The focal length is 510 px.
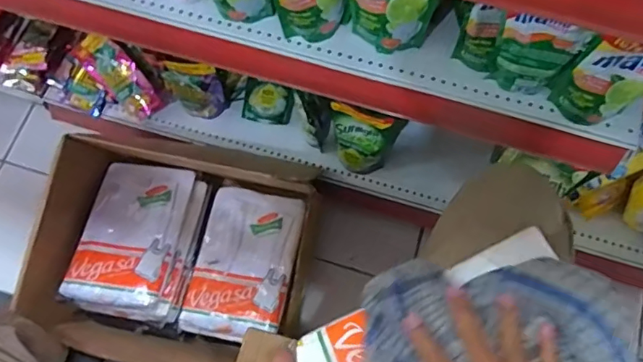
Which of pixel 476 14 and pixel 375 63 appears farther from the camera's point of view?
pixel 375 63

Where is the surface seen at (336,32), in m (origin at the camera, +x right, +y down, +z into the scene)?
(0.018, -0.175, 0.601)

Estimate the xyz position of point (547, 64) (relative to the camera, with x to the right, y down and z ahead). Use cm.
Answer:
(23.5, -12.1, 51.8)

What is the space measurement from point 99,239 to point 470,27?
0.64 meters

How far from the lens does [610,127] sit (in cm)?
55.3

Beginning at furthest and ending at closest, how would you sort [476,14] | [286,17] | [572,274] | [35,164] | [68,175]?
[35,164] > [68,175] > [286,17] > [476,14] > [572,274]

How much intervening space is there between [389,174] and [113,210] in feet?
1.48

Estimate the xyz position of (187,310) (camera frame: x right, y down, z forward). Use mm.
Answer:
(-202, 197, 799)

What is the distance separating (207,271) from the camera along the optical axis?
825 mm

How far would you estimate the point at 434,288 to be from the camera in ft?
1.29

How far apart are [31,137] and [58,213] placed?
0.35 meters

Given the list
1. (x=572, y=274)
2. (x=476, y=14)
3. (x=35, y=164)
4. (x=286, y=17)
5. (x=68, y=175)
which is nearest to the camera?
(x=572, y=274)

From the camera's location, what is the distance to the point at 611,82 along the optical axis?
49.5 cm

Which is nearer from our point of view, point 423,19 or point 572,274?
point 572,274

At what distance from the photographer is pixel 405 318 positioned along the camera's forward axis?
1.260 ft

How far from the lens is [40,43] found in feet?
2.95

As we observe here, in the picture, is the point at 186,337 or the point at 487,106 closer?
the point at 487,106

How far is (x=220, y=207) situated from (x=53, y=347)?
302 mm

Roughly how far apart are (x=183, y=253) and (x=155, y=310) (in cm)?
9.3

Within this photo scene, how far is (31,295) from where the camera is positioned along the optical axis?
795 millimetres

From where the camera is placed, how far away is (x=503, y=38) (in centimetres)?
50.6

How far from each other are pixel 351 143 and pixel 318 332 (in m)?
0.42

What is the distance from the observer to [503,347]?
1.191 ft
